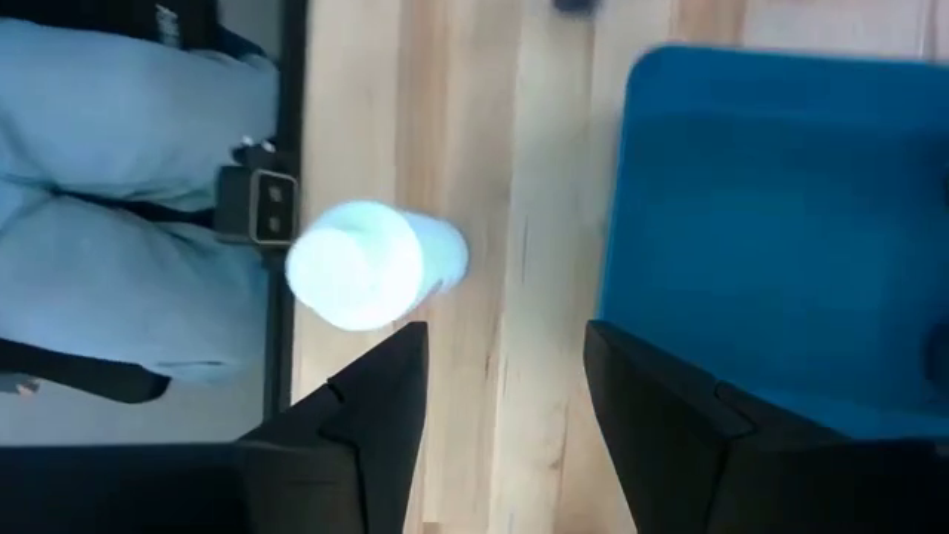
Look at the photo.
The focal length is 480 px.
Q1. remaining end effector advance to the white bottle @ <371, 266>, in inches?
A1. 2.2 inches

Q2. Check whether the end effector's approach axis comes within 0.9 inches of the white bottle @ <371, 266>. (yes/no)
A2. no

